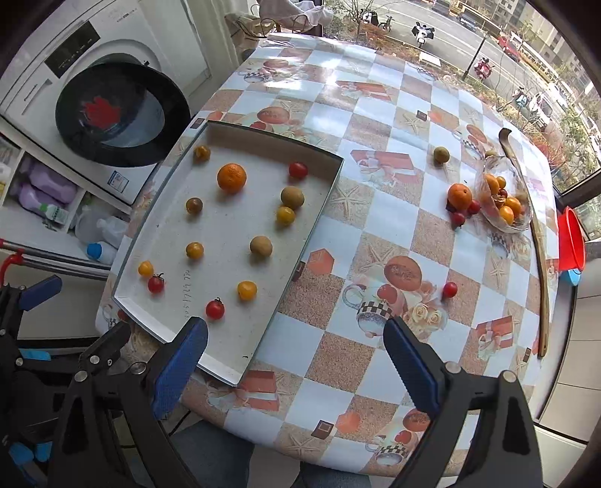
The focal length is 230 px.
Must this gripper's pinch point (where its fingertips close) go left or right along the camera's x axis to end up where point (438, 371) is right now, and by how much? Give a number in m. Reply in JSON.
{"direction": "right", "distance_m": 0.054}

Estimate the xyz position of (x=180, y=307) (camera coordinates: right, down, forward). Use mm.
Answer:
(-143, 64, 260)

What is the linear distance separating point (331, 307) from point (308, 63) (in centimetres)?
45.5

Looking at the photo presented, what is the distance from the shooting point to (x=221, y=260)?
0.885ft

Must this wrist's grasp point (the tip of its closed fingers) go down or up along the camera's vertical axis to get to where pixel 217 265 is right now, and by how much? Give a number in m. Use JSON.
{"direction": "up", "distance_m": 0.026}

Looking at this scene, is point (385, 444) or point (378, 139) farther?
point (378, 139)

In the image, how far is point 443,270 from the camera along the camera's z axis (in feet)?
0.846

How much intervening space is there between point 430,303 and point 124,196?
3.776ft

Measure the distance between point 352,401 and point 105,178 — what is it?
41.94 inches

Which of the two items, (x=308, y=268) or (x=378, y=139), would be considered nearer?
(x=308, y=268)

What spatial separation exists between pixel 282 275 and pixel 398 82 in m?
0.430

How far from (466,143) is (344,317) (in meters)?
0.375

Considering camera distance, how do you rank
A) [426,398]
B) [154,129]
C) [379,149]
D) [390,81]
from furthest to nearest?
[154,129] > [390,81] > [379,149] > [426,398]

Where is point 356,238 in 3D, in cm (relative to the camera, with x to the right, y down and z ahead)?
(7.5, -2.2, 27.2)

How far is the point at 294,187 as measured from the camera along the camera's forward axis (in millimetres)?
264

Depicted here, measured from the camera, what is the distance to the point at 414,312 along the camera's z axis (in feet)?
0.821

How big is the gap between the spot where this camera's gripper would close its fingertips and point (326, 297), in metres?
0.136

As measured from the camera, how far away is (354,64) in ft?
1.112

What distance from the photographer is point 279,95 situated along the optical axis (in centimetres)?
32.6

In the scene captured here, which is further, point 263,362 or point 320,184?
point 320,184

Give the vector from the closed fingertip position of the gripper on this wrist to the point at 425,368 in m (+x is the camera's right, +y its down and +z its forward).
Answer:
(0.049, 0.007, -0.058)

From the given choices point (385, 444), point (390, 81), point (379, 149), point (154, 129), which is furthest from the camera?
point (154, 129)

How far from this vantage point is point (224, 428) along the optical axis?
231mm

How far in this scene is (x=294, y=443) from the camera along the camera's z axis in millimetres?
219

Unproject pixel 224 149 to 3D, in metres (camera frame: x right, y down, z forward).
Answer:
(-0.104, -0.157, 0.304)

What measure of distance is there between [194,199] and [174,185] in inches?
2.15

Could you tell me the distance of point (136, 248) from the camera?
26.0 cm
